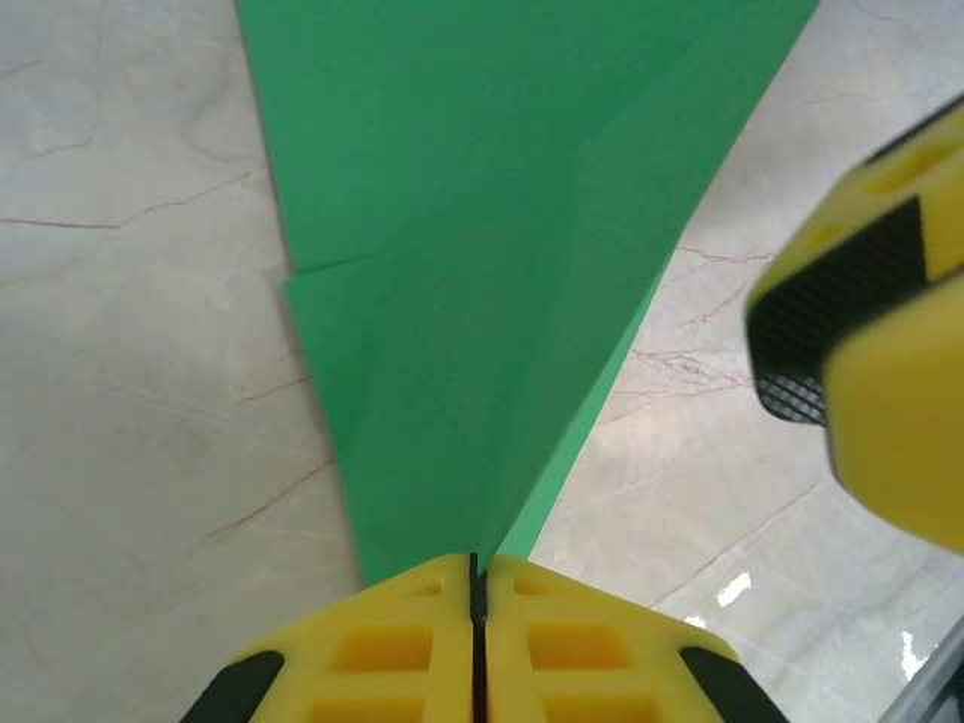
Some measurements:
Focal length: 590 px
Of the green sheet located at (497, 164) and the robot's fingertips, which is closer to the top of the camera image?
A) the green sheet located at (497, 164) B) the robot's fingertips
A) the green sheet located at (497, 164)
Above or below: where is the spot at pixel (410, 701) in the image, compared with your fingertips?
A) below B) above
A) below
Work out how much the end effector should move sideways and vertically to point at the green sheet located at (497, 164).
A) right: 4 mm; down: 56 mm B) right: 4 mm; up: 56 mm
B) right: 4 mm; up: 56 mm
